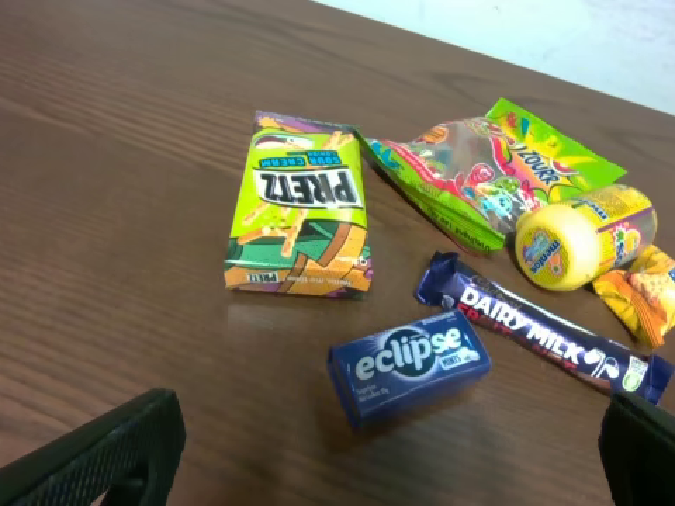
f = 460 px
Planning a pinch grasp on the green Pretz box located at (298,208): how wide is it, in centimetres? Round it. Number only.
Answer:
7
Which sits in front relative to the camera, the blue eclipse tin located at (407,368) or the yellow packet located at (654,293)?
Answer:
blue eclipse tin
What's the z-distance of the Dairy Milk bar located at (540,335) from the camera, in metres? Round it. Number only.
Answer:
0.26
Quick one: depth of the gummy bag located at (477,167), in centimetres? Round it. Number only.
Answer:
34
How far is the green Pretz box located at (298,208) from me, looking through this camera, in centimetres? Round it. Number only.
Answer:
27
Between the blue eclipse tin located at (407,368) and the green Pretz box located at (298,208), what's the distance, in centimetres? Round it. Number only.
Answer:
11
